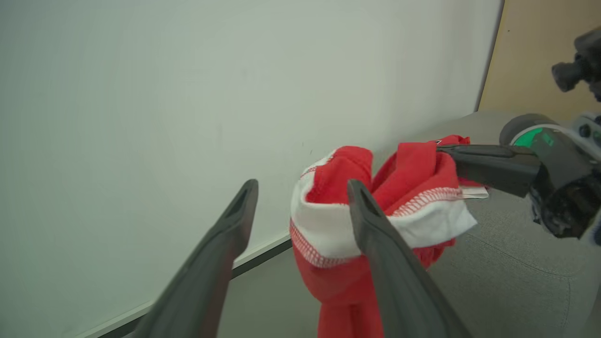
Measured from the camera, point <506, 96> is 47.3 inches away.
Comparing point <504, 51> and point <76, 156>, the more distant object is point <504, 51>.
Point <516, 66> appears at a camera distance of 44.7 inches.
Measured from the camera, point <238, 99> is 20.9 inches away.
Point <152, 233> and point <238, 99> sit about 14.7 inches from each other.
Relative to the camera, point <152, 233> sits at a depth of 20.4 inches.
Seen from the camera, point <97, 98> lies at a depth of 15.1 inches.
